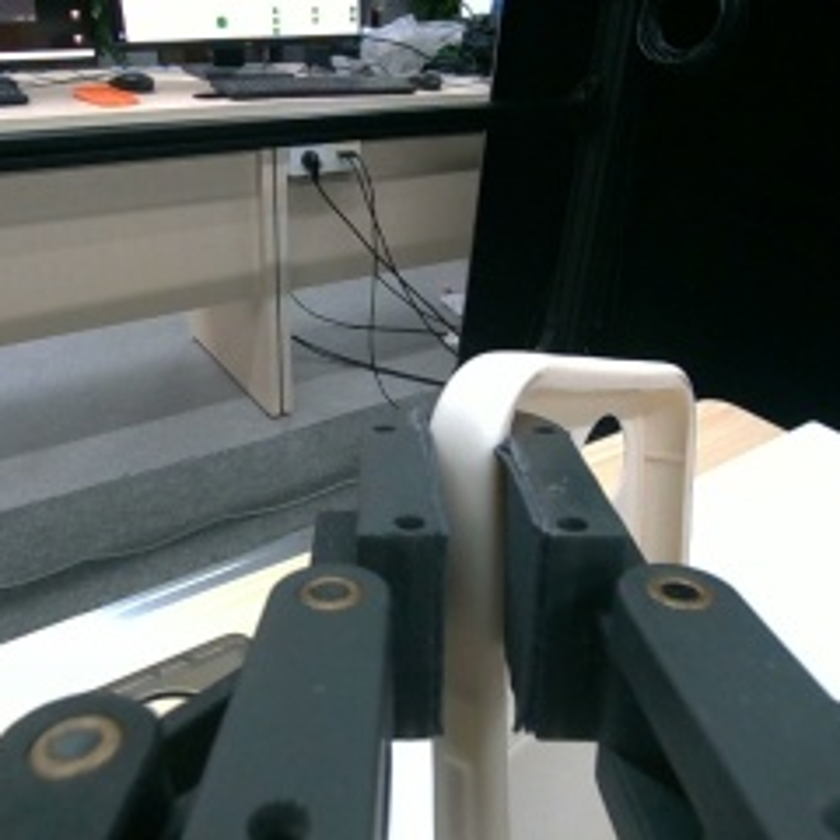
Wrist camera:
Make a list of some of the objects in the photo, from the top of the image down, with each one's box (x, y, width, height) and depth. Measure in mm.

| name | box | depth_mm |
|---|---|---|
| black computer mouse | [108, 70, 46, 24] | 1539 |
| black keyboard | [210, 74, 206, 28] | 1567 |
| orange object | [74, 84, 66, 24] | 1440 |
| white power outlet | [287, 140, 73, 38] | 1607 |

